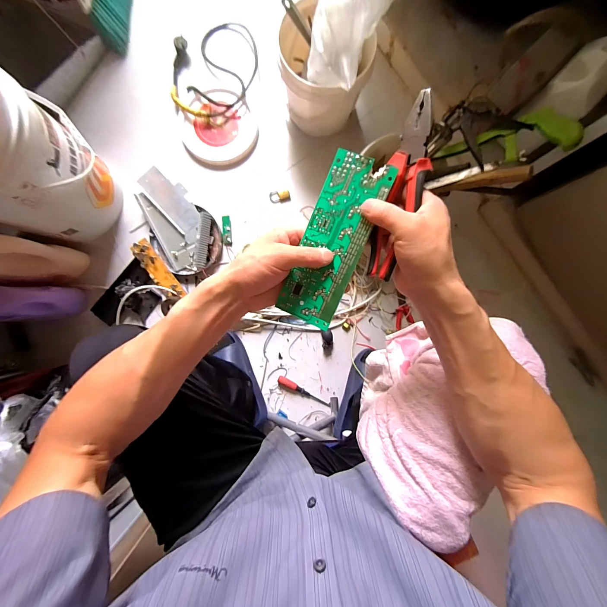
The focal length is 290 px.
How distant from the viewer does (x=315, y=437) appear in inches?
26.37

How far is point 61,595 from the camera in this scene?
178 millimetres

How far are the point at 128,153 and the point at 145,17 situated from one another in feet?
1.381

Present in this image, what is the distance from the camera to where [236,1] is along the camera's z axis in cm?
89.6

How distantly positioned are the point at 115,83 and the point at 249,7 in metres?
0.471

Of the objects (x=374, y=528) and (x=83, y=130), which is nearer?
(x=374, y=528)

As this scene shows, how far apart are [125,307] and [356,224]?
735 mm

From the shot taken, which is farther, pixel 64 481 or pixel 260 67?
pixel 260 67

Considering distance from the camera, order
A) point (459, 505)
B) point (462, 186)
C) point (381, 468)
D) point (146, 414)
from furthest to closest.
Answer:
1. point (462, 186)
2. point (381, 468)
3. point (459, 505)
4. point (146, 414)

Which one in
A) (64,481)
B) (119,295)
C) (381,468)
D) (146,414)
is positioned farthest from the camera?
(119,295)

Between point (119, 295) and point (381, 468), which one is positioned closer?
point (381, 468)

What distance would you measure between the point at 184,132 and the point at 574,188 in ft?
3.199

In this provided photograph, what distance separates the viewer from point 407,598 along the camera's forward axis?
21.7 cm

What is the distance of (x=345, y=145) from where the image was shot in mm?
867

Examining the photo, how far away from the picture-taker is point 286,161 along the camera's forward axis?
0.843 meters

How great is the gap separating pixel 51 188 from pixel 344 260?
2.220 ft

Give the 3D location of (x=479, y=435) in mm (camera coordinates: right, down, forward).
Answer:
(189, 141, 306)

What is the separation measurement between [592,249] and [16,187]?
45.62 inches

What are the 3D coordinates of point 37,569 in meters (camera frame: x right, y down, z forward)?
(-0.173, 0.172, 0.185)

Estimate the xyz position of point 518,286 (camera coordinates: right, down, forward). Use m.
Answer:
(0.595, -0.048, 0.790)

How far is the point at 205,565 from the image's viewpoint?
0.224m

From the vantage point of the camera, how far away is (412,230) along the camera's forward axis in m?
0.273

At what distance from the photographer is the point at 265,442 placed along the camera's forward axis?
46.2 cm
